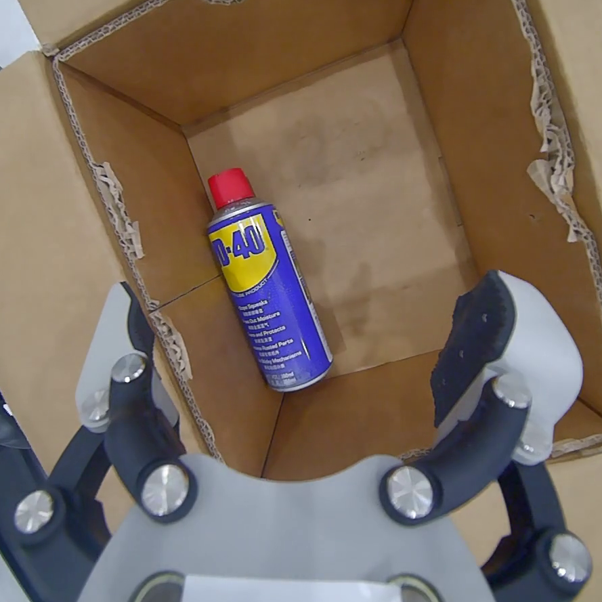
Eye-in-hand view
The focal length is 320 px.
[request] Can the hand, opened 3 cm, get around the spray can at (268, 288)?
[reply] No.
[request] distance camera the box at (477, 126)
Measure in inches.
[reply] 8.2
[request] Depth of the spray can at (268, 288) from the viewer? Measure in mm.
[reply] 261
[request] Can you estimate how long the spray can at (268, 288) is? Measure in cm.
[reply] 19.2
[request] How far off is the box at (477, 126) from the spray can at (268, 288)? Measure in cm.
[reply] 18.9
